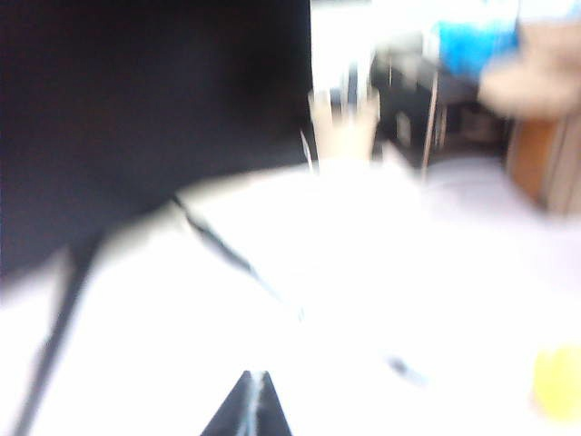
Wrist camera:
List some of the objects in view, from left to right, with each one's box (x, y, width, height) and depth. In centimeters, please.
- beige pen holder cup: [309, 89, 70, 79]; 43.0 cm
- blue plastic object: [438, 22, 80, 57]; 43.9 cm
- yellow object: [534, 346, 47, 75]; 23.1 cm

